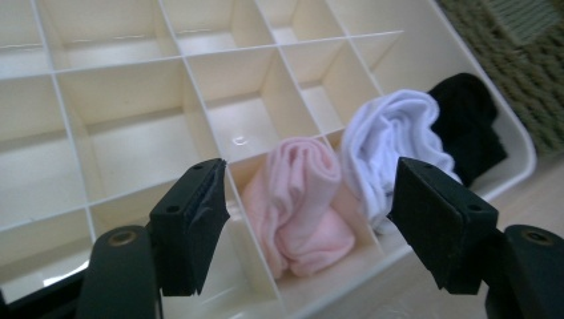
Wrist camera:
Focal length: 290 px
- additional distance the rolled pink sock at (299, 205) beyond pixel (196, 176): 2 inches
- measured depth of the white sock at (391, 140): 6 inches
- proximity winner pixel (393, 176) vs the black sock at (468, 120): pixel (393, 176)
